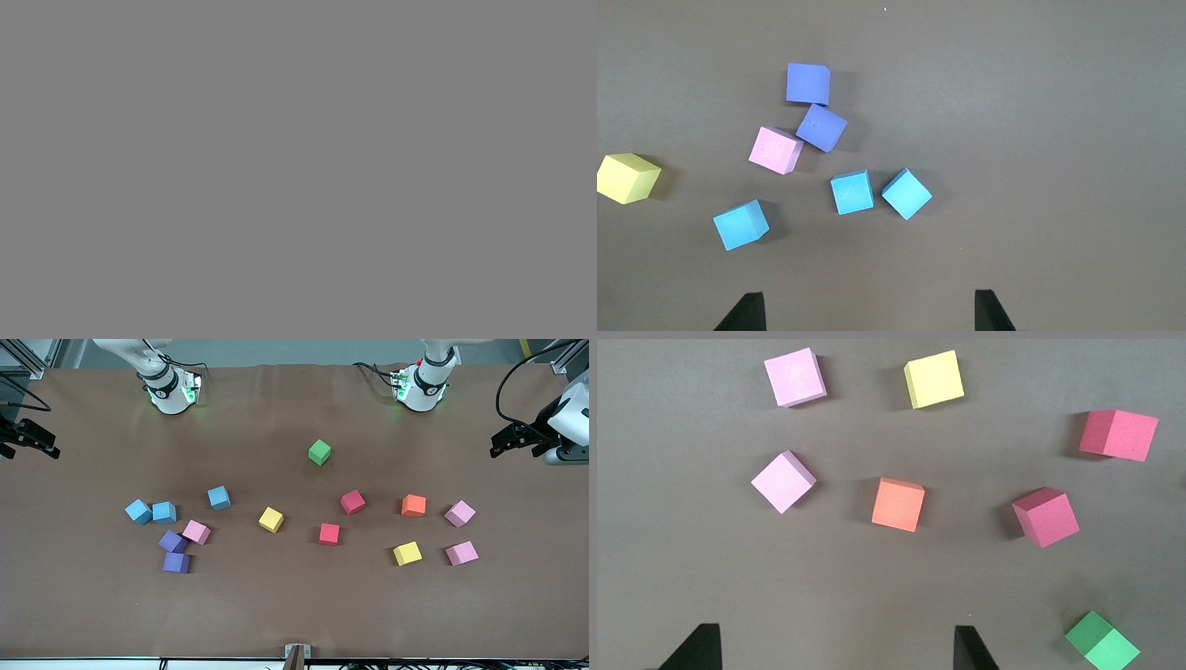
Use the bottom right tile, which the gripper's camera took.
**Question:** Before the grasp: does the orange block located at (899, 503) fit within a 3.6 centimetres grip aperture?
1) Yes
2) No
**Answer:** 2

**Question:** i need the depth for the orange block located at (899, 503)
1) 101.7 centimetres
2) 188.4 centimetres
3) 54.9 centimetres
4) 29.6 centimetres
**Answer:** 3

